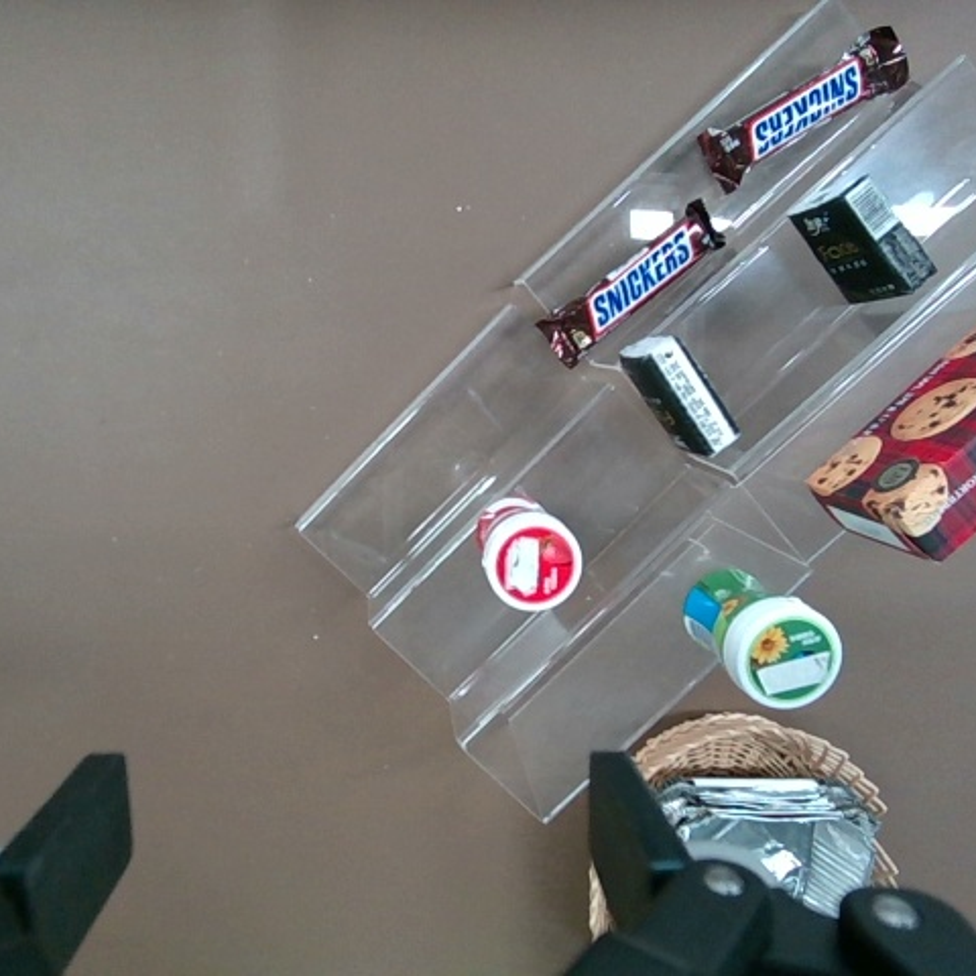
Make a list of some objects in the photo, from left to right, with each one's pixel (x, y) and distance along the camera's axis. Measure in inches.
- clear plastic organizer: [452, 450]; 23.7 in
- red and white jar: [531, 560]; 16.1 in
- chocolate candy bar: [586, 320]; 19.8 in
- chocolate candy bar: [669, 381]; 16.6 in
- wicker basket: [712, 745]; 24.4 in
- green and white jar: [781, 651]; 14.4 in
- small black box: [855, 234]; 17.1 in

